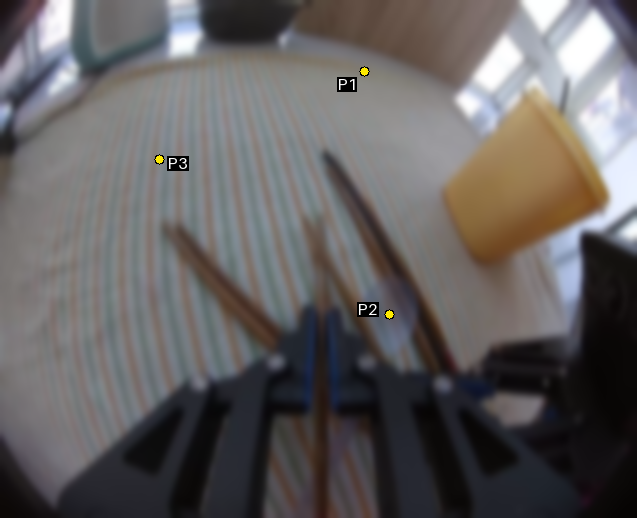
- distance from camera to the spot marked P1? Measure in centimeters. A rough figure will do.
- around 29 centimeters
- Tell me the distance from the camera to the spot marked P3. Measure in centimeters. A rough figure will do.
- around 13 centimeters
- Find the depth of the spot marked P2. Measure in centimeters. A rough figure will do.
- around 14 centimeters
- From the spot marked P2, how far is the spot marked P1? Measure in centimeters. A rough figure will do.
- around 34 centimeters
